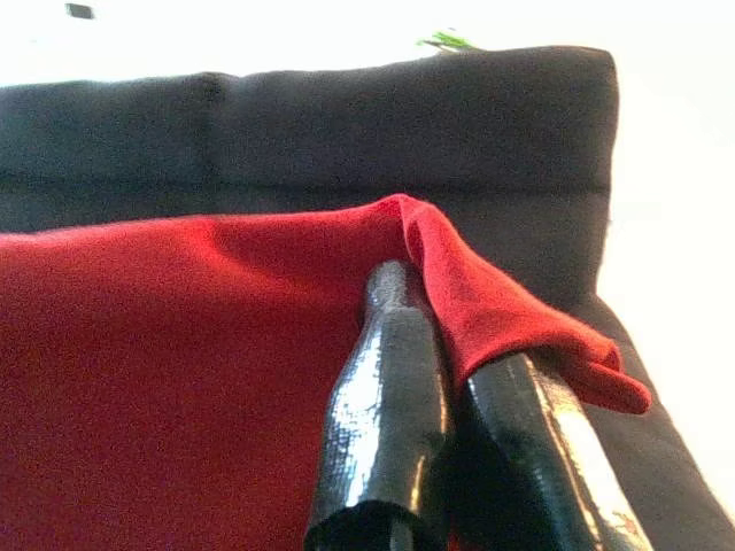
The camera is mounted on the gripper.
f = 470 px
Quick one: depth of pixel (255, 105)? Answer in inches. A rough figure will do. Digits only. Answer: 30
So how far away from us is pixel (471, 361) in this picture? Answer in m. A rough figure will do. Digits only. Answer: 0.06
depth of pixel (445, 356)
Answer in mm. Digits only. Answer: 64
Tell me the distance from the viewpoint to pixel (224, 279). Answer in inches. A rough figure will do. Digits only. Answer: 4
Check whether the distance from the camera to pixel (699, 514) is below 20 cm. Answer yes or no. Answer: No
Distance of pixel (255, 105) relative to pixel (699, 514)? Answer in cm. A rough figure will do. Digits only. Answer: 77
